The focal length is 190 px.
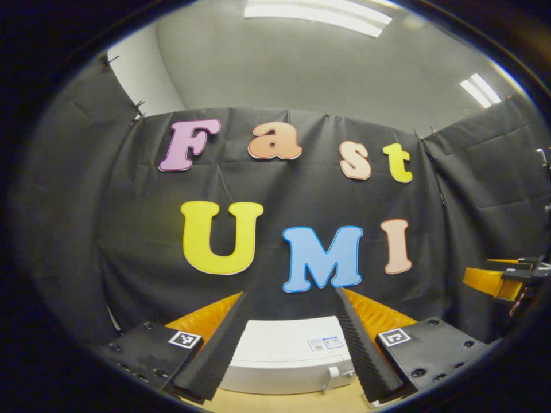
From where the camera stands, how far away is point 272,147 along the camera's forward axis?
3.000ft

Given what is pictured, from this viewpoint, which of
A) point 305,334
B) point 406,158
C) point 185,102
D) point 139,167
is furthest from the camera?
point 185,102

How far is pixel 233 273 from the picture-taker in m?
0.670

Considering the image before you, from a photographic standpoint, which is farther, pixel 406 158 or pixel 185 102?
pixel 185 102

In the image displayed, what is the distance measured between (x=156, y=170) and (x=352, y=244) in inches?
40.86

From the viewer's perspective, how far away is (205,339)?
0.224 ft

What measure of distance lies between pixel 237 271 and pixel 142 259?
43.9 centimetres

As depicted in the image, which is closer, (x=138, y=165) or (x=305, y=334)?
(x=305, y=334)

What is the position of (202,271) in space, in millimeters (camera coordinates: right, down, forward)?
(-298, 290, 654)

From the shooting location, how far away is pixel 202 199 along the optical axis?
2.531ft

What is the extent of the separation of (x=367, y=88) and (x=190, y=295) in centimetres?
268.0

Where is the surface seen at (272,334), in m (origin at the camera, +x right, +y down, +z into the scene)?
(-0.022, 0.472, 0.459)

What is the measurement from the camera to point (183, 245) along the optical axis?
2.221 feet

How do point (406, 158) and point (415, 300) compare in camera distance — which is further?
point (406, 158)

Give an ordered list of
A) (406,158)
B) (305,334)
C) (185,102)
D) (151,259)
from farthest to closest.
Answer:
(185,102)
(406,158)
(151,259)
(305,334)

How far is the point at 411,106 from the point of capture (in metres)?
1.572

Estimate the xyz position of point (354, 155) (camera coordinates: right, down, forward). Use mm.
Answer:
(454, -338, 956)

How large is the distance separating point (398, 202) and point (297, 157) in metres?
0.637

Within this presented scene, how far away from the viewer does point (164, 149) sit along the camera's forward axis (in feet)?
2.728

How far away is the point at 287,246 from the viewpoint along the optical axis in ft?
2.459

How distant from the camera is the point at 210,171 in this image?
83.3 cm

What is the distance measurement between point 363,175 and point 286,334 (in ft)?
3.013

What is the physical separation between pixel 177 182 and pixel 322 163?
73.2 centimetres
